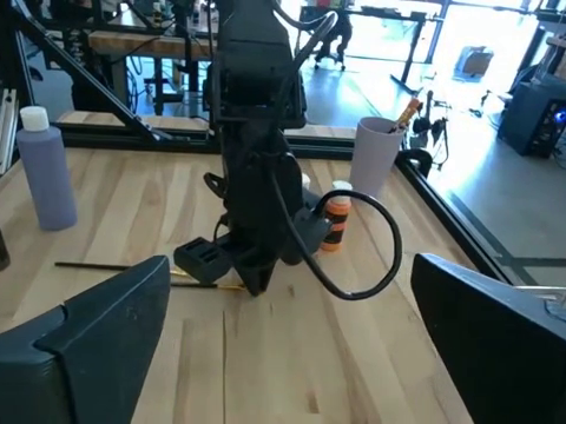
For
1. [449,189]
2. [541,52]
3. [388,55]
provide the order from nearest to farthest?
[449,189], [541,52], [388,55]

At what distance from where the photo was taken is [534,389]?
0.234 feet

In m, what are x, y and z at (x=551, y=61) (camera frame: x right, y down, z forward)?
(2.345, -1.316, 3.413)

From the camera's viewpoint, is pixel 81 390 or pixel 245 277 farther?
pixel 245 277

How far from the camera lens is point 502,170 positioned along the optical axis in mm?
2948

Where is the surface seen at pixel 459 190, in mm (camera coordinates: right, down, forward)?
(1169, -146, 2590)

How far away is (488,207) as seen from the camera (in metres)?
2.441

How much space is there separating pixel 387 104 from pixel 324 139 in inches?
119.51

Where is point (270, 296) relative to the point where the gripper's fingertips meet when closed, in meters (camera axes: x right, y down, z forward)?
(-0.020, 0.084, 0.353)

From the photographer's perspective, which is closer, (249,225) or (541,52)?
(249,225)

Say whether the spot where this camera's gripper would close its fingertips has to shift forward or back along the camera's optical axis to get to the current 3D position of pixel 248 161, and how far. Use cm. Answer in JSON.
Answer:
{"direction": "forward", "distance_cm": 18.7}

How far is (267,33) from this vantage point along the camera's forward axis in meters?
0.343

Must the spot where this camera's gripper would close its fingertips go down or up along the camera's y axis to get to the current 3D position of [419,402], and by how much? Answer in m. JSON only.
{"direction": "down", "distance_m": 0.165}

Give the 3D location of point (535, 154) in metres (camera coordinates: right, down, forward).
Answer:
(2.097, -0.475, 3.244)

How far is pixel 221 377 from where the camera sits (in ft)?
1.197

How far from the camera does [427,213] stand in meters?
0.666

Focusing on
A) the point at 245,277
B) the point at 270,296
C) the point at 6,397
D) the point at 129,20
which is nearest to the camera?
the point at 6,397

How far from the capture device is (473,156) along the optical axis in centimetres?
309.7

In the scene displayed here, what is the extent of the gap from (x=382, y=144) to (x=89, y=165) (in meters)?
0.507

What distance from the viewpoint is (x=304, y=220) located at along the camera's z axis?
37.0cm

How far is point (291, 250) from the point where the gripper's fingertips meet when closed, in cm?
25.3

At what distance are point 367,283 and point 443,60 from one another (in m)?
4.718

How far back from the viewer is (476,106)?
146.16 inches

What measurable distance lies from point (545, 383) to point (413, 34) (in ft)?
15.621

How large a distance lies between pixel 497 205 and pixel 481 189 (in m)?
0.211

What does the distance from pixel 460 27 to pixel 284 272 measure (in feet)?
15.542
